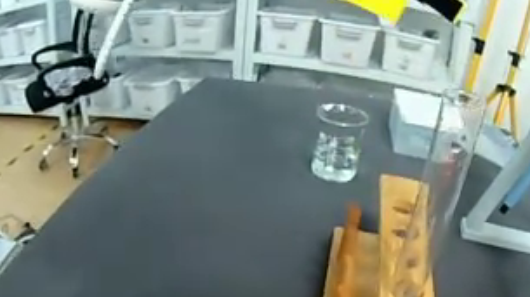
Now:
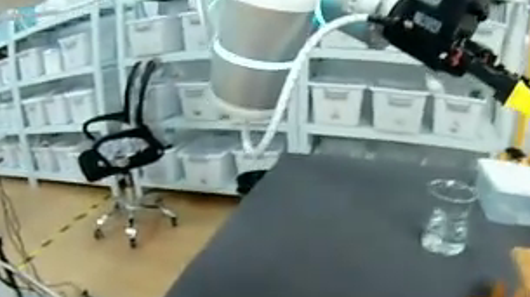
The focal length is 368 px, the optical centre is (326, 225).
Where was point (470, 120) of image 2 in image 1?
[421, 59]
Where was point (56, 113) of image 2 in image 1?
[9, 46]
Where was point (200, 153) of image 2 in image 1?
[146, 81]
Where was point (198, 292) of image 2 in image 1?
[82, 212]
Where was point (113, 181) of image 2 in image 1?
[61, 111]
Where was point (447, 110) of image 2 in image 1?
[398, 47]
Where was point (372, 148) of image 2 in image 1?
[319, 80]
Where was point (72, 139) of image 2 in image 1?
[23, 71]
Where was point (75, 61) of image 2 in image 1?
out of view
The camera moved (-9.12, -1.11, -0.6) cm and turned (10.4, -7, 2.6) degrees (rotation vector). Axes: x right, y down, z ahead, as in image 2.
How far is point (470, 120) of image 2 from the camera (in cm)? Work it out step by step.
Match in image 1: (421, 59)
Lens distortion: too large to triangulate
Estimated depth ~ 174.8 cm
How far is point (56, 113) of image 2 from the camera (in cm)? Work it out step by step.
Match in image 1: (9, 46)
Lens distortion: too large to triangulate
Estimated depth ~ 217.1 cm
